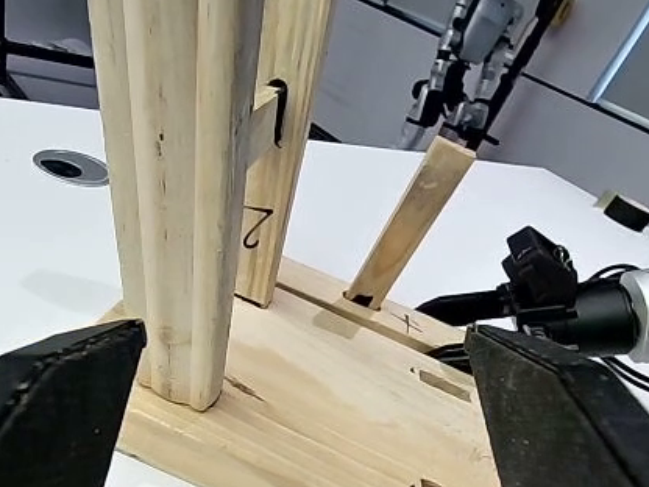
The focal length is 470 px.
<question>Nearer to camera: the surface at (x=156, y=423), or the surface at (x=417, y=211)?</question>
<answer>The surface at (x=156, y=423).</answer>
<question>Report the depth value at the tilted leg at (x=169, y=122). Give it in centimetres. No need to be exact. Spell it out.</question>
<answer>Fourteen centimetres.</answer>
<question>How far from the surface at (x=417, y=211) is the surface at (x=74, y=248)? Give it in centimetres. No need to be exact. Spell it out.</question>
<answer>Twenty-two centimetres.</answer>
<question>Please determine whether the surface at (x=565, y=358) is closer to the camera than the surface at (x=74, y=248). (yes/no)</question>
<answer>Yes.</answer>
